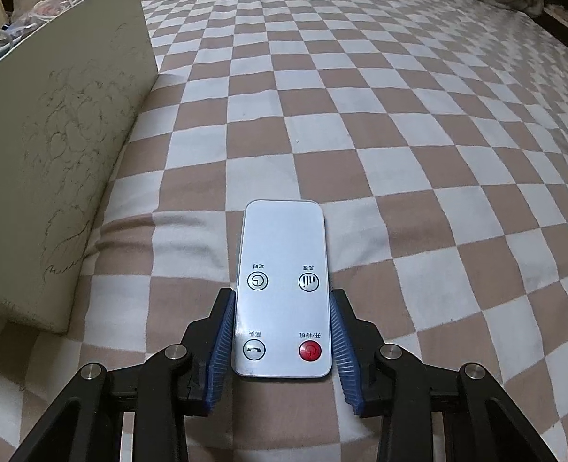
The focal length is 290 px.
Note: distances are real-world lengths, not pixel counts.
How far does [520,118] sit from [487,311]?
0.225 metres

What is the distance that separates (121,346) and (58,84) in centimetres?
13.6

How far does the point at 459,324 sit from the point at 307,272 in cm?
7.6

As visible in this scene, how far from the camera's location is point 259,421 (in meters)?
0.094

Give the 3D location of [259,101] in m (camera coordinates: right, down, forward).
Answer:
(-0.018, -0.097, 0.201)

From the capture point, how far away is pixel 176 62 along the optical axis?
9.91 inches

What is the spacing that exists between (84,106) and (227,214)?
113mm

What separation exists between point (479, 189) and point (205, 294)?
17.2 cm

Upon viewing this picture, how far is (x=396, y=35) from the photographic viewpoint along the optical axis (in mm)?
288

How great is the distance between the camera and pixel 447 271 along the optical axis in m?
0.126

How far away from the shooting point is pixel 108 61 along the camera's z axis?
147mm

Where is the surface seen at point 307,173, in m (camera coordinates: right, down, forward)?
(0.013, -0.032, 0.160)

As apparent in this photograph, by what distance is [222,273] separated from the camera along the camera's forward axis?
12.9 cm

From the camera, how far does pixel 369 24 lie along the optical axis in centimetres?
30.6

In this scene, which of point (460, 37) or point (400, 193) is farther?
point (460, 37)

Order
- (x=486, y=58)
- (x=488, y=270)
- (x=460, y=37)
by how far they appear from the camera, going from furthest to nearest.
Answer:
1. (x=460, y=37)
2. (x=486, y=58)
3. (x=488, y=270)

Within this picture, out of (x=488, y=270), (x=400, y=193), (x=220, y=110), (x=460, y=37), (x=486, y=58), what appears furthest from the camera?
(x=460, y=37)

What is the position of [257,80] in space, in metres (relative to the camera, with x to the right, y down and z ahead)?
(-0.022, -0.127, 0.220)

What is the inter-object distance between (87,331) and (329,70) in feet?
0.867

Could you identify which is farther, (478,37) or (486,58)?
(478,37)

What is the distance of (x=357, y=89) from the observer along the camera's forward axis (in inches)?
8.30

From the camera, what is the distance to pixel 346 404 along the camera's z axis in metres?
0.096

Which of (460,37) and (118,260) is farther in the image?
(460,37)
